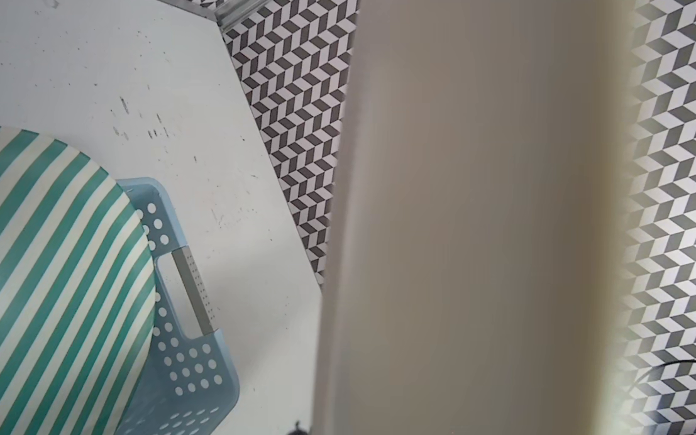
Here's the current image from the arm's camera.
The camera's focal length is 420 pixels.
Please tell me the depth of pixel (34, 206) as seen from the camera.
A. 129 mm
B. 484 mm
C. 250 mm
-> C
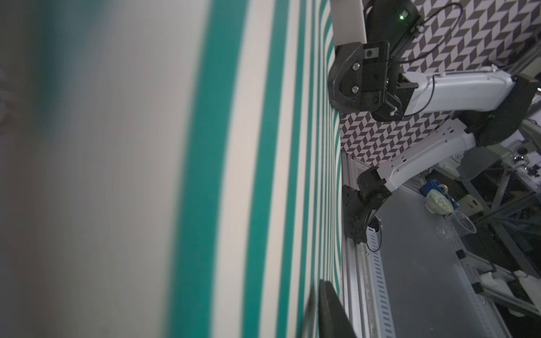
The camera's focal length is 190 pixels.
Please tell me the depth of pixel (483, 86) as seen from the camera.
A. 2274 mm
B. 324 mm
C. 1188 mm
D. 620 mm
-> B
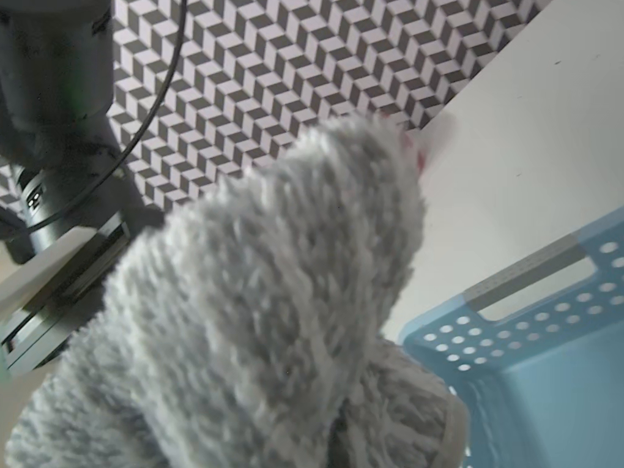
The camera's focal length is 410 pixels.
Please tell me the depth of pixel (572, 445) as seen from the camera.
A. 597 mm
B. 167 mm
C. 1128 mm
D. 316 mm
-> D
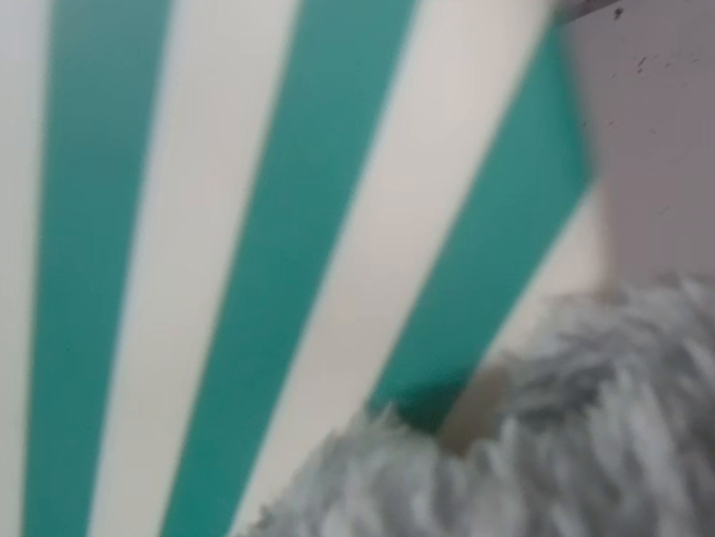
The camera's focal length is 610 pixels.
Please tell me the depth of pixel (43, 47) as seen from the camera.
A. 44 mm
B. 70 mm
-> B
